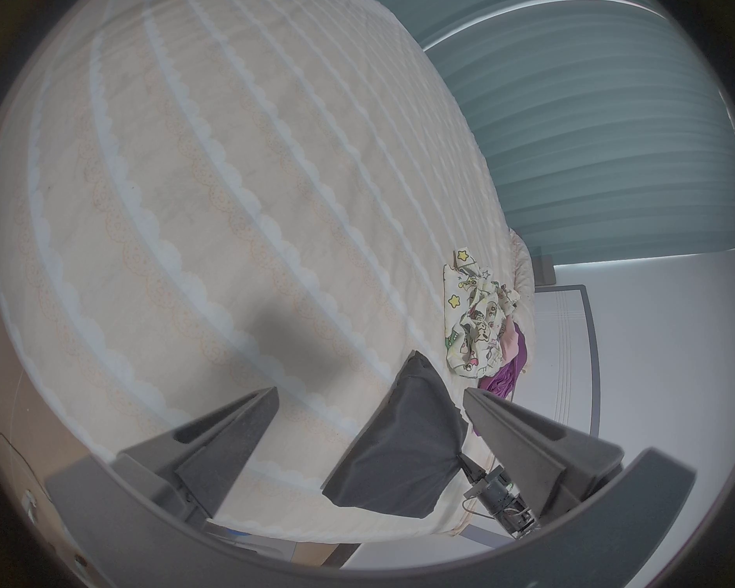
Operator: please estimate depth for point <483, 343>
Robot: 33.4 cm
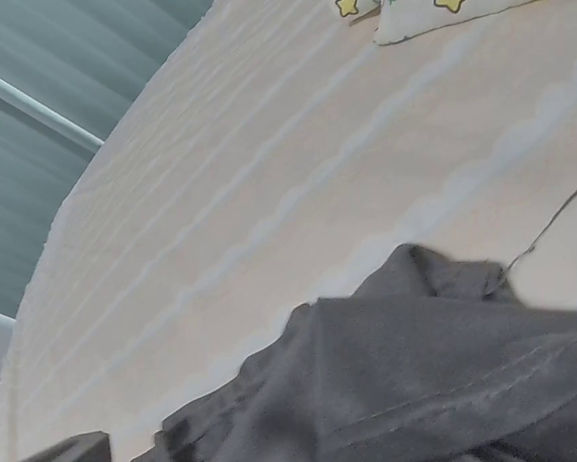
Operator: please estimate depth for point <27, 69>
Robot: 115.2 cm
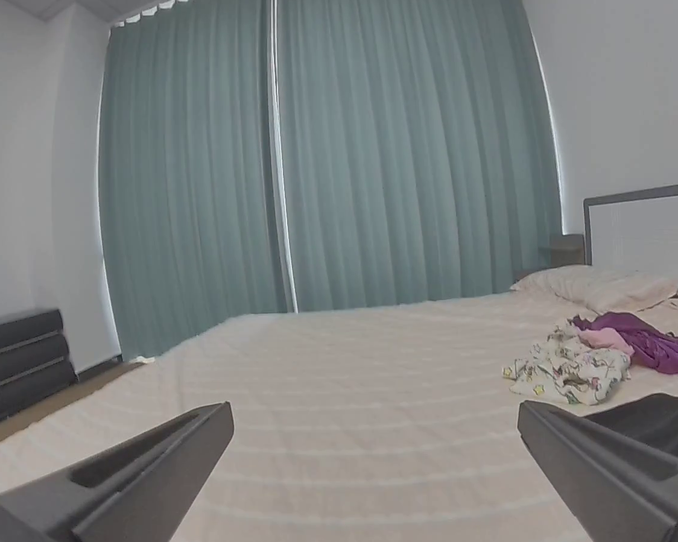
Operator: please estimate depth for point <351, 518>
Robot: 36.1 cm
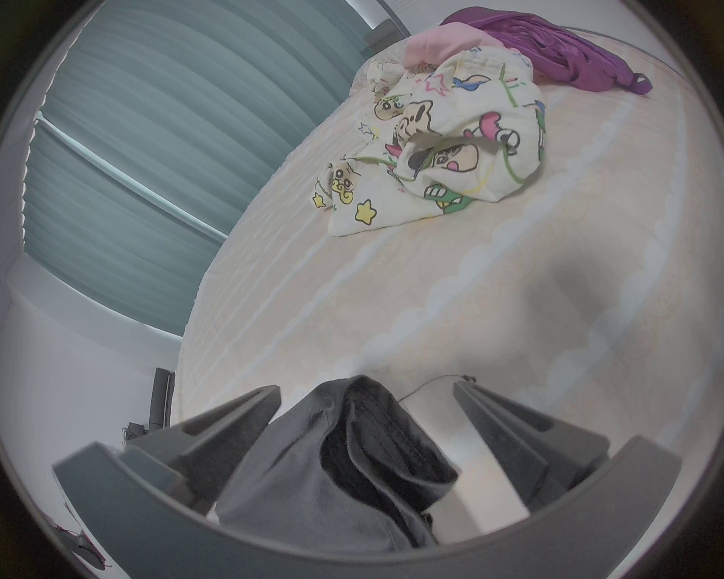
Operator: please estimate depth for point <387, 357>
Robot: 12.1 cm
